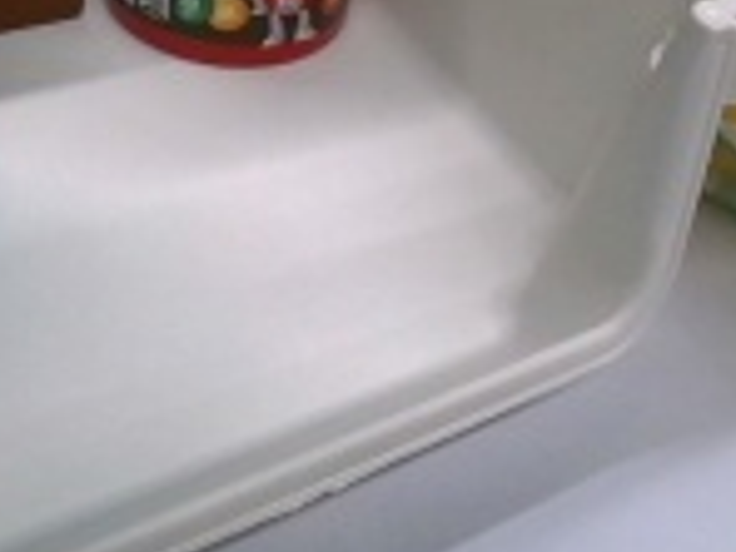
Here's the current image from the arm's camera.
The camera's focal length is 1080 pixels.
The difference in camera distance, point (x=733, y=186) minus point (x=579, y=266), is 42 mm.
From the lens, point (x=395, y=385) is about 211 mm away.
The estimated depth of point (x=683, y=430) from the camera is 218 mm.
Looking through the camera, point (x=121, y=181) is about 234 mm away.
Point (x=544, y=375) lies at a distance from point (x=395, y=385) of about 34 mm.
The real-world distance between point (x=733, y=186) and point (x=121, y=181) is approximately 140 mm.
